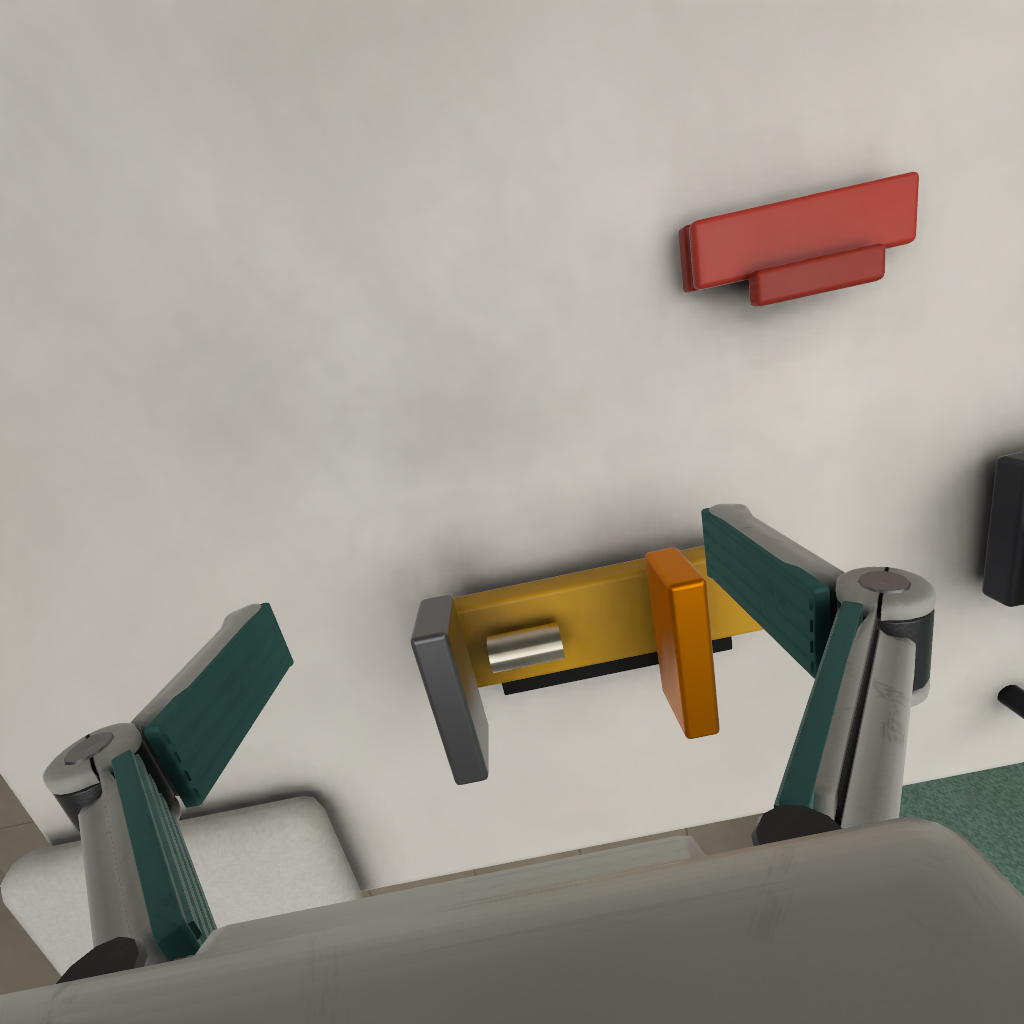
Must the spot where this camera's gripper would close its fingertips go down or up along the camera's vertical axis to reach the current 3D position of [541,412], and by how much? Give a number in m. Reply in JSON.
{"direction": "up", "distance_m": 0.080}

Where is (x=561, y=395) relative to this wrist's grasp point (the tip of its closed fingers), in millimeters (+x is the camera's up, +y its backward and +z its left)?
(88, -103, -34)

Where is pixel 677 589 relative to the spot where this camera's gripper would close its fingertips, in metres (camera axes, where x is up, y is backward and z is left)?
(-0.010, -0.057, -0.081)

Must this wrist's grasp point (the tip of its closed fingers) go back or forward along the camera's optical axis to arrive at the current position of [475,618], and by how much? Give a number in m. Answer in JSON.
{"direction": "forward", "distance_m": 0.115}

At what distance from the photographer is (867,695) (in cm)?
8.6

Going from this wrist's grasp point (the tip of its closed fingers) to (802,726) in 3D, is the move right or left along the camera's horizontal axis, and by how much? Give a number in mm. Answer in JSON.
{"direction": "right", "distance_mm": 52}

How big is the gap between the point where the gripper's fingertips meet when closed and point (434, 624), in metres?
0.08

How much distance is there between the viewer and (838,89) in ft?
0.77

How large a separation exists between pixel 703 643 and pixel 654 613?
35mm

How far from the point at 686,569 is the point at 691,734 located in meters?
0.09

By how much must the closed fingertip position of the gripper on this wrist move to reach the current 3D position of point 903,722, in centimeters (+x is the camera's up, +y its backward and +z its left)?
(-0.9, 8.8, -7.1)

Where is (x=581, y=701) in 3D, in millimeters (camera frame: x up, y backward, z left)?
(-127, -340, -47)

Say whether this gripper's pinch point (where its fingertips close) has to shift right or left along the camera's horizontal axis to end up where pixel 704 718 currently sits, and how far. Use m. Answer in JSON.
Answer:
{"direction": "right", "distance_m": 0.103}

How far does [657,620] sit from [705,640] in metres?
0.03

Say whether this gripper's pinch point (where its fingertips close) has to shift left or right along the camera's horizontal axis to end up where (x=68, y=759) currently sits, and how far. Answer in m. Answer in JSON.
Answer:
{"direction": "left", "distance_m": 0.086}

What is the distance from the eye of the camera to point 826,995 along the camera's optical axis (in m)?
0.04

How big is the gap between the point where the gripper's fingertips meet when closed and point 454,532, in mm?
130

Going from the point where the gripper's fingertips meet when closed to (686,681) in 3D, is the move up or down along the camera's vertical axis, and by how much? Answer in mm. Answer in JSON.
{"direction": "down", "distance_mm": 56}

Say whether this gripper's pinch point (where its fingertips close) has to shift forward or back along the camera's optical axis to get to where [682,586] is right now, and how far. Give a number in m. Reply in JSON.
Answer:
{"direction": "forward", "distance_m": 0.057}

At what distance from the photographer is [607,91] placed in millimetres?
231
